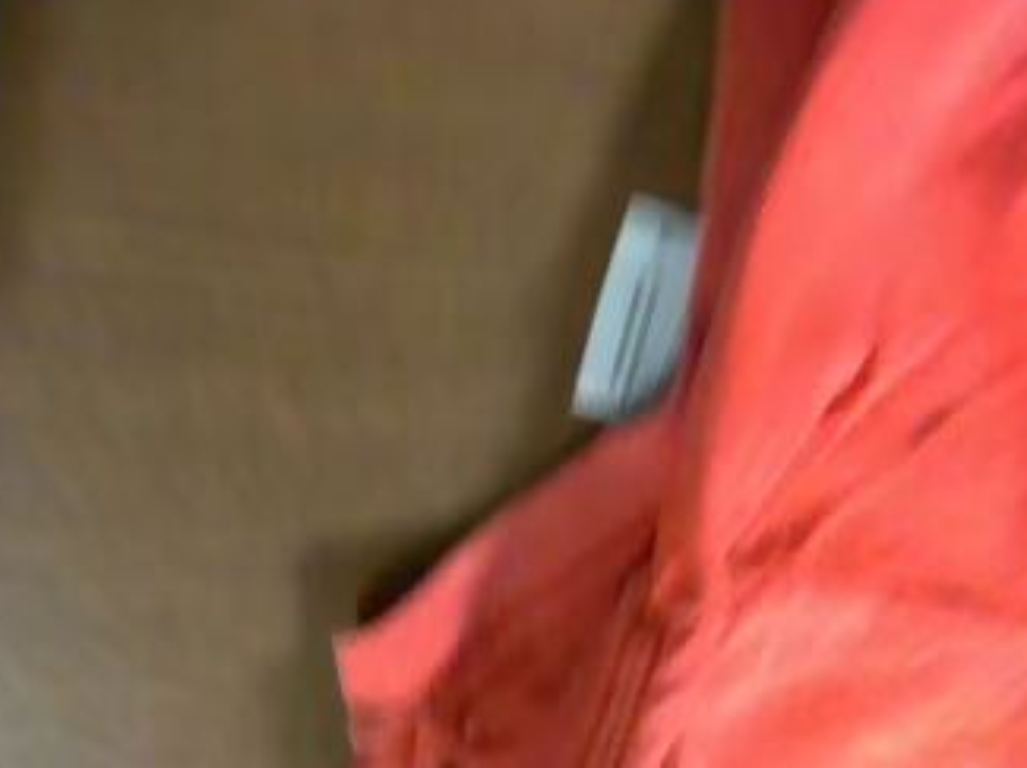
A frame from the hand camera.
Input: Tell me the width of the white tag near 646,289 in the real world. Give it in centimeters. Format: JSON
Output: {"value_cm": 1.6}
Input: How long is the white tag near 646,289 at its longest point? Give it in centimeters. Format: JSON
Output: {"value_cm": 3.8}
Input: What is the distance between the camera and the white tag near 646,289? Give it in centimeters. Format: JSON
Output: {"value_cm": 17.7}
